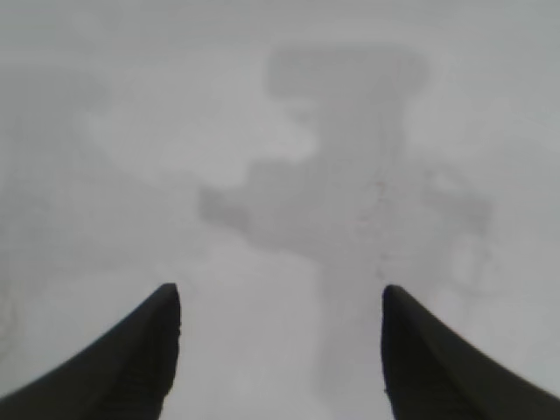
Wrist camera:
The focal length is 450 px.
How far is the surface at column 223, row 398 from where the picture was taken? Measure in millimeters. 285 millimeters
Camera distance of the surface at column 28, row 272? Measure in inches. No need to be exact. 11 inches
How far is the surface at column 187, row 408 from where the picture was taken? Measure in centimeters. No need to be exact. 29 centimeters
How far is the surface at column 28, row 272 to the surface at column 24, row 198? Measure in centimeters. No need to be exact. 5 centimeters
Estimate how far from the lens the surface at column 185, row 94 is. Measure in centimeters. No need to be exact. 25 centimeters
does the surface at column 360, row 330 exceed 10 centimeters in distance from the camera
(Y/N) Y
